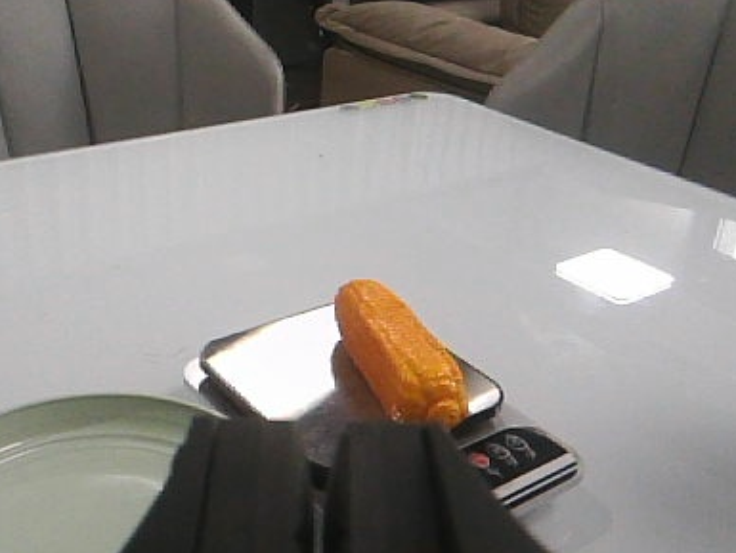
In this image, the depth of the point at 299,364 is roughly 55 centimeters.
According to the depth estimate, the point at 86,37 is 123 centimeters from the camera.
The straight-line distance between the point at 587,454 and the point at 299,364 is 18 centimeters.
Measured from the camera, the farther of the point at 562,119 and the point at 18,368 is the point at 562,119.
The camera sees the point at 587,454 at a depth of 56 centimeters.
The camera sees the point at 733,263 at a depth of 82 centimeters.
